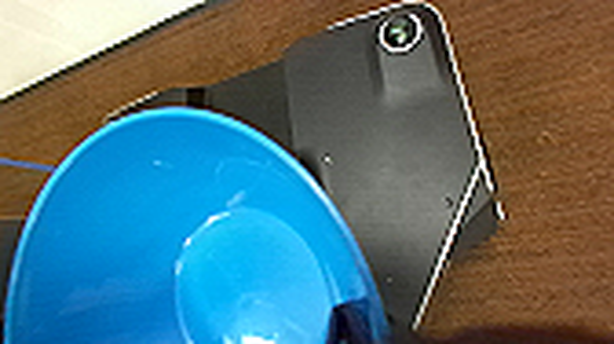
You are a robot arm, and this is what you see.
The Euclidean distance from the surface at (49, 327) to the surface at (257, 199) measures 0.113 meters.
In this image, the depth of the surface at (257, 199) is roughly 0.167 meters.
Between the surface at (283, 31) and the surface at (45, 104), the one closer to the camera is the surface at (283, 31).
